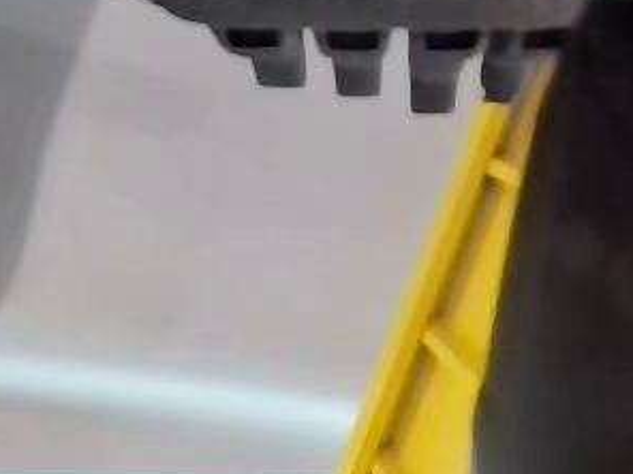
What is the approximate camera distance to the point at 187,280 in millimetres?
636

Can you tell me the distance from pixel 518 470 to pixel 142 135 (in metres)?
0.560

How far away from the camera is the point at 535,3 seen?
2.27 inches

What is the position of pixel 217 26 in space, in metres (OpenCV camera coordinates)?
(-0.013, -0.027, 0.080)

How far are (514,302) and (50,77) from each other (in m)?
0.563

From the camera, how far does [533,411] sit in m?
0.062

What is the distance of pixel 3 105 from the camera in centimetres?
55.0

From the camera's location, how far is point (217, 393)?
678 millimetres

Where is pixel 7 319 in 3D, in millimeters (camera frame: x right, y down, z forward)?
(-266, 69, 602)

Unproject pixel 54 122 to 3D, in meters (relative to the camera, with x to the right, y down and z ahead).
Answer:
(-0.220, -0.098, 0.564)

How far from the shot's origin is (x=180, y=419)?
67.4cm

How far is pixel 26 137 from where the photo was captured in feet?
1.846

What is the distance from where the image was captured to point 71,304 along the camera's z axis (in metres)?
0.613

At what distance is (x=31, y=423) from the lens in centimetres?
63.4

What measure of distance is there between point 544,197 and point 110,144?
564mm

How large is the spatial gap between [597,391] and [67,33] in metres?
0.571
